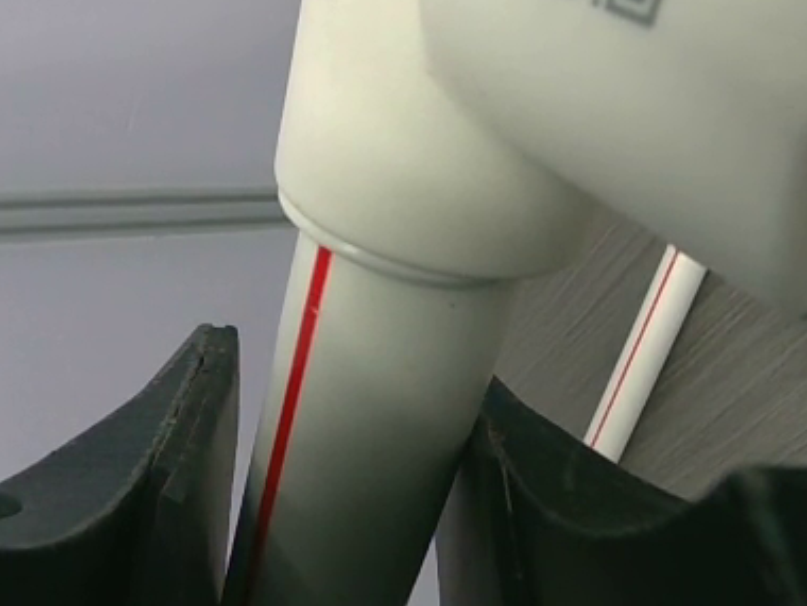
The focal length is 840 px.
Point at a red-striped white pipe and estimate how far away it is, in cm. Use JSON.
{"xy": [383, 368], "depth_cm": 9.0}
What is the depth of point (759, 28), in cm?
4.9
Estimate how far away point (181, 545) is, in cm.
8.6
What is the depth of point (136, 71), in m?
0.620
